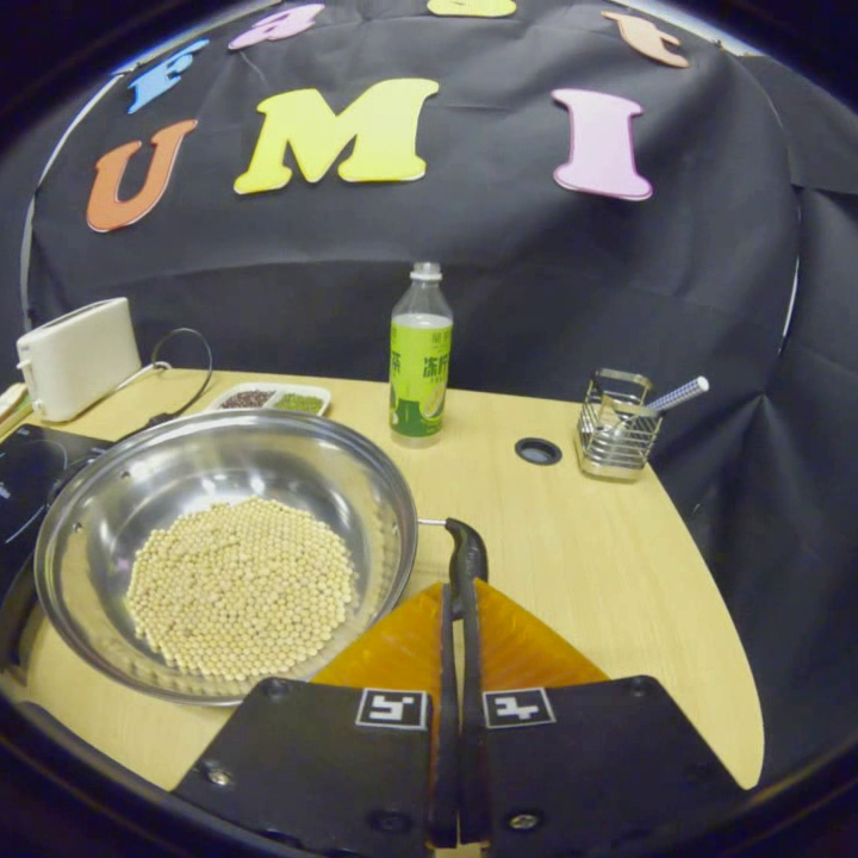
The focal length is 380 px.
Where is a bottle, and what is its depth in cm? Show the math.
Pixel: (420, 314)
Edges: (389, 351), (448, 355)
Span in the image = √((448 − 389)² + (355 − 351)²) = 59 px
True span ≈ 5.8 cm
Distance = focal length × true span / span in the image = 380 × 5.8 / 59 = 37.4 cm
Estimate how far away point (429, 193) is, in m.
0.509
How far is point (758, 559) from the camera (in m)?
0.561
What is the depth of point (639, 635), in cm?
21.6
